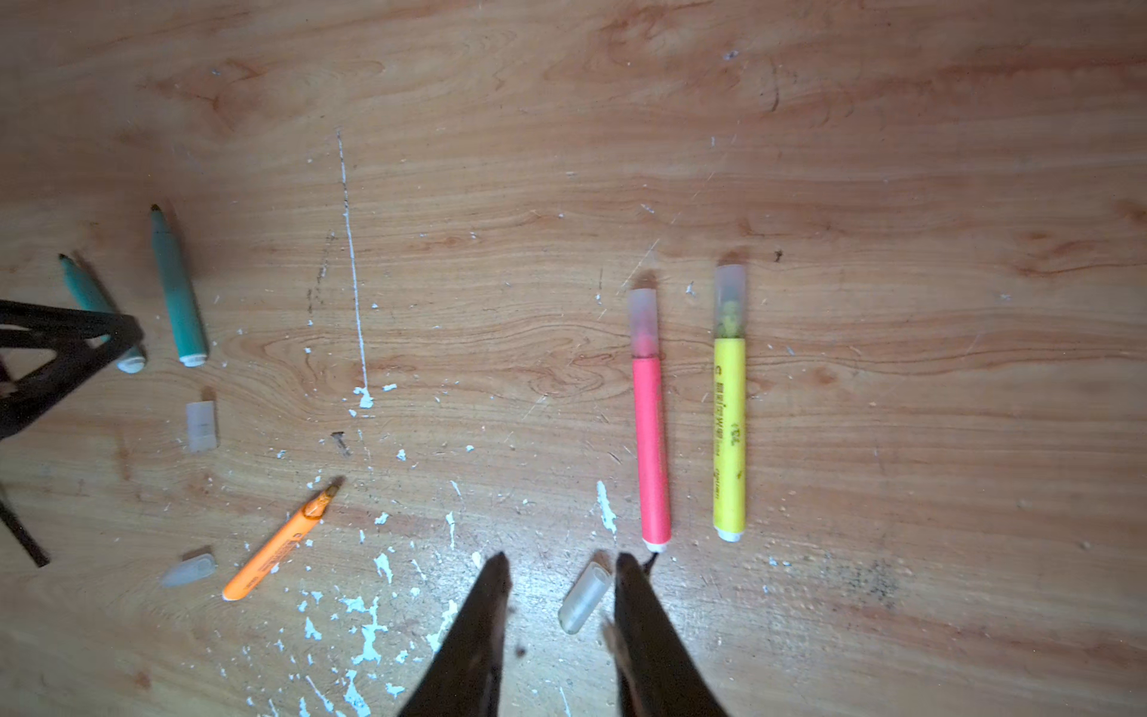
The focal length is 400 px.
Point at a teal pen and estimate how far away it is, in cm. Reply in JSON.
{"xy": [173, 275], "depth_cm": 30.7}
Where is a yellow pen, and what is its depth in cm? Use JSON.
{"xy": [730, 275], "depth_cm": 20.8}
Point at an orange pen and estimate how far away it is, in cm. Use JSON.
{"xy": [288, 536], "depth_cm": 27.7}
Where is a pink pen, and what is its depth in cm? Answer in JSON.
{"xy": [643, 297], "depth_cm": 22.3}
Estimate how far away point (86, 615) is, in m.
0.35
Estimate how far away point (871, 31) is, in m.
0.20
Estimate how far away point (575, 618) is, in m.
0.24
